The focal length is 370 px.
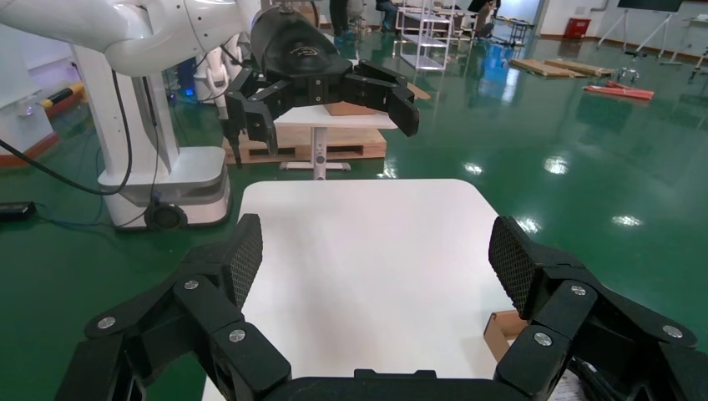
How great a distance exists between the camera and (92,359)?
7.6 cm

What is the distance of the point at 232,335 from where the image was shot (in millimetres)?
82

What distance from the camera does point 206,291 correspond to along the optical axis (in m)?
0.096

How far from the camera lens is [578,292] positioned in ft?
0.319

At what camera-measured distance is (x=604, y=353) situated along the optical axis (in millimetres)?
95
